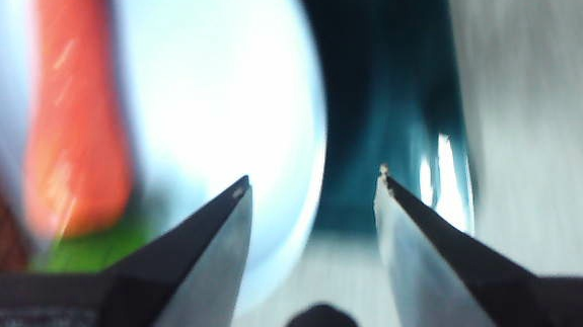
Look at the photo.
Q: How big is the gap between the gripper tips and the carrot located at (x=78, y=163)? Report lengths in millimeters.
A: Around 119 mm, I'd say.
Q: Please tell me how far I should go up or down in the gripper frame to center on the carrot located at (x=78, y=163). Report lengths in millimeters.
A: You'd move 21 mm down.
